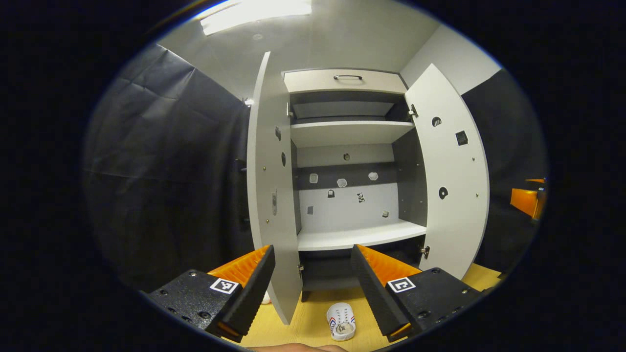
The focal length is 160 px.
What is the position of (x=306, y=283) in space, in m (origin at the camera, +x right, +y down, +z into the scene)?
(-0.022, 0.464, 0.475)

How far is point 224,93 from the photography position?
721mm

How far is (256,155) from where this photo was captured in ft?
0.700

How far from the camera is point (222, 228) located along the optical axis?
692 mm

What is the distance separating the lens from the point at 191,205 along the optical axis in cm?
50.8

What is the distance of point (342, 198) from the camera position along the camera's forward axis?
70.0 centimetres

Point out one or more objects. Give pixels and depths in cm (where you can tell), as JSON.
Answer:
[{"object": "shoe cabinet", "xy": [362, 235], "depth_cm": 51.0}, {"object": "white shoe", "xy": [340, 319]}, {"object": "closed drawer", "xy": [347, 80], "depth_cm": 46.3}]

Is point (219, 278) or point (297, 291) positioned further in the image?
point (297, 291)

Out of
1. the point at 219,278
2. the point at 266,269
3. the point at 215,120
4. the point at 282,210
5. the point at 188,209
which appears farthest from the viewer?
the point at 215,120

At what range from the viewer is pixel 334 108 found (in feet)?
1.993

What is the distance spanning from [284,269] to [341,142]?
1.920ft

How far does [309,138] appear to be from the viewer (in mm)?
586

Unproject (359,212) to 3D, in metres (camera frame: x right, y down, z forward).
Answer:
(0.226, 0.190, 0.699)

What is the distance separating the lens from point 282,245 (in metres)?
0.283

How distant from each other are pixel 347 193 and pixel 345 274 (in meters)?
0.413

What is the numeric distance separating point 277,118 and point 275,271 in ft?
1.161

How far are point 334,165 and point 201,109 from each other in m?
0.740

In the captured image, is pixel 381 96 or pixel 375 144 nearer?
pixel 381 96
